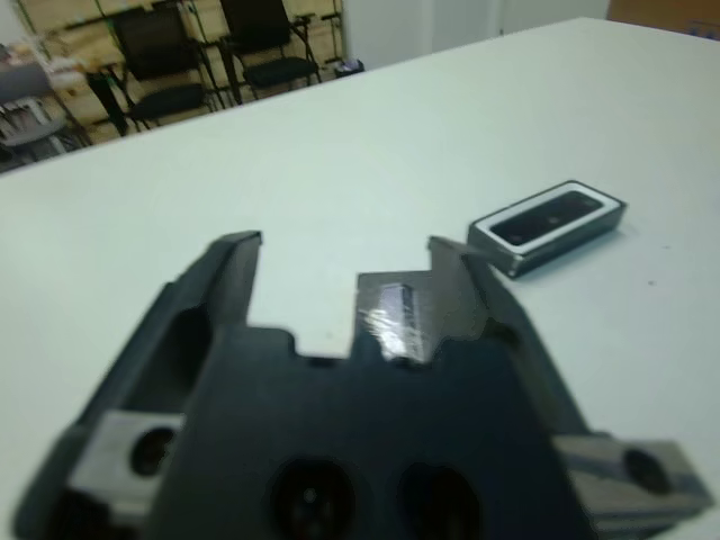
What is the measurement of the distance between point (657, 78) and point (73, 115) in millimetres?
2666

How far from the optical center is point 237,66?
235.0cm

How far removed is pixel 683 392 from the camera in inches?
6.24

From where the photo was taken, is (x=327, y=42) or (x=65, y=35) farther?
(x=327, y=42)

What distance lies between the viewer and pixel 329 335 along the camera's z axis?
0.22 meters

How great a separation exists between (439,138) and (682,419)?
0.37 m

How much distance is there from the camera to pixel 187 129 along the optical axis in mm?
614

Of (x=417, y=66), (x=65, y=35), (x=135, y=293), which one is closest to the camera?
(x=135, y=293)

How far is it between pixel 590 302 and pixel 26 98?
9.004ft

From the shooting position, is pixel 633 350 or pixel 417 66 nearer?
pixel 633 350

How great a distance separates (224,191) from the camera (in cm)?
40.4

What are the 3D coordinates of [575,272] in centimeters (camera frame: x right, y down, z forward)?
(16.1, 0.1, 22.6)

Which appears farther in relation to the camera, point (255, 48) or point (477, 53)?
point (255, 48)

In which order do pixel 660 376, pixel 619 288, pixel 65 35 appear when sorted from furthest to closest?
pixel 65 35 → pixel 619 288 → pixel 660 376

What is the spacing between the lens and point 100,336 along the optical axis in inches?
9.94

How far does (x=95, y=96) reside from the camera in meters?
1.98

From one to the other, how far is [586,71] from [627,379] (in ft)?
1.95

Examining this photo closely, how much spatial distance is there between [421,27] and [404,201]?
2933mm

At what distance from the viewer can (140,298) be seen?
0.914 feet

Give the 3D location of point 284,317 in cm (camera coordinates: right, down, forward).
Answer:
(-4.0, 3.3, 23.8)

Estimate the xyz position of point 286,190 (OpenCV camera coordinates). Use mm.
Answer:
(-62, -94, 386)

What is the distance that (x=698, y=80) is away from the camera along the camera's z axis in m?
0.45

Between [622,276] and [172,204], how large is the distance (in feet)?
1.43
